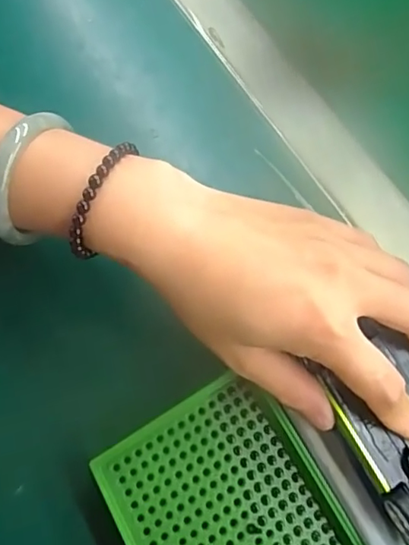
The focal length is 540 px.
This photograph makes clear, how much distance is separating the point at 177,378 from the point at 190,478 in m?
0.050

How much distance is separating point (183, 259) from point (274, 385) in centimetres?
7.1

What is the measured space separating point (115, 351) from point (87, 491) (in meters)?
0.067

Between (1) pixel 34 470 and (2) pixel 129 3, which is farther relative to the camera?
(2) pixel 129 3

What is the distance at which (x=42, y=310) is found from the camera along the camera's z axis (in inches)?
12.48

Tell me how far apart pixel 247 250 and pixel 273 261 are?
0.037ft

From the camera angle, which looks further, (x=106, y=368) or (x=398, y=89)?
(x=398, y=89)

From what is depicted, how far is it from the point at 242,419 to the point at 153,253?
11.0cm

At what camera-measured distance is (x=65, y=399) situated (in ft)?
1.004

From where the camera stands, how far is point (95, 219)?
9.00 inches

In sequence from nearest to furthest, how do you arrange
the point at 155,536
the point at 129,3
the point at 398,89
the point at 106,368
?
the point at 155,536 → the point at 106,368 → the point at 129,3 → the point at 398,89

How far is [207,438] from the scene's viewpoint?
292mm

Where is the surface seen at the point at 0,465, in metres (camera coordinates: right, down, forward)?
(-0.101, 0.090, 0.288)

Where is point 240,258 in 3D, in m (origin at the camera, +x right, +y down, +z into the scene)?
(0.014, -0.008, 0.227)

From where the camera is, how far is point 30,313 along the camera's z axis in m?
0.315

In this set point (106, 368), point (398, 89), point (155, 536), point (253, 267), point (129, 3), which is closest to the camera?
point (253, 267)

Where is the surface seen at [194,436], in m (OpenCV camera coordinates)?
(-0.006, 0.076, 0.291)

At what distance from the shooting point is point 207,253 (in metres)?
0.226

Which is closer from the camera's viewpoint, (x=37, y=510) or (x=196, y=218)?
(x=196, y=218)

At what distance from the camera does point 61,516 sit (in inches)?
11.39

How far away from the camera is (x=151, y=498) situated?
284mm

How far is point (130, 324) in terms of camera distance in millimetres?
322

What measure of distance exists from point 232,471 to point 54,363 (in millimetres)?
107
